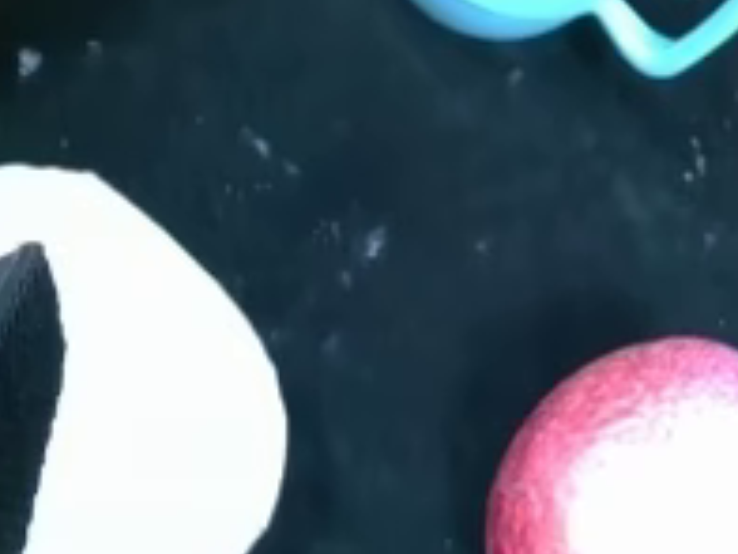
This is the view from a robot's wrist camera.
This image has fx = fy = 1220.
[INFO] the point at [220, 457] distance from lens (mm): 235
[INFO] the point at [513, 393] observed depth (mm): 290
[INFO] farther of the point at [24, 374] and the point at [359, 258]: point at [359, 258]
